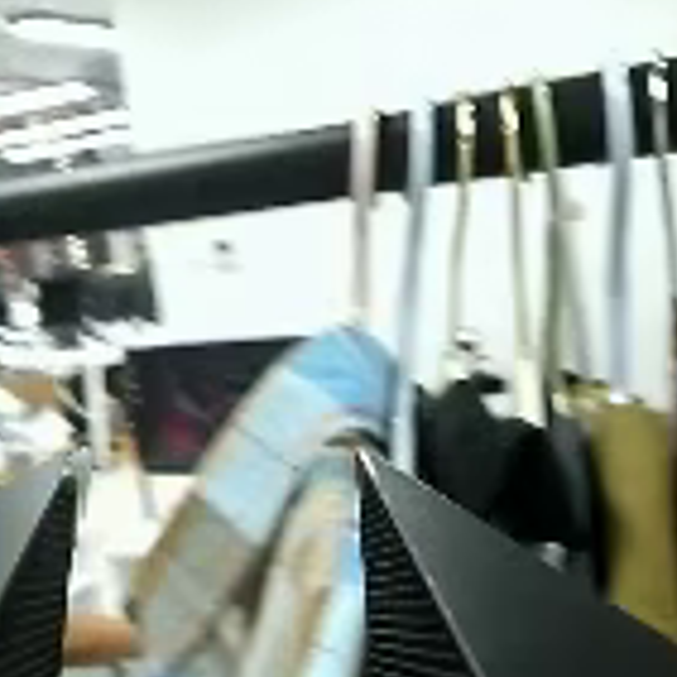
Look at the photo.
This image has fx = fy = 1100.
### Please report the distance between the lens and the surface at (237, 208).
42.7 centimetres

### Estimate the true distance between the surface at (79, 180) and the surface at (127, 208).
2.5 centimetres

### Tell me the distance between the camera and the surface at (496, 482).
39.1 centimetres

### Estimate the distance from the camera to the surface at (79, 180).
43.9 centimetres

### Along the viewing direction, how far away is the surface at (127, 208)?
43.3 centimetres

### Report the point-to-point distance between the surface at (237, 208) and the surface at (496, 482).
14.2 centimetres

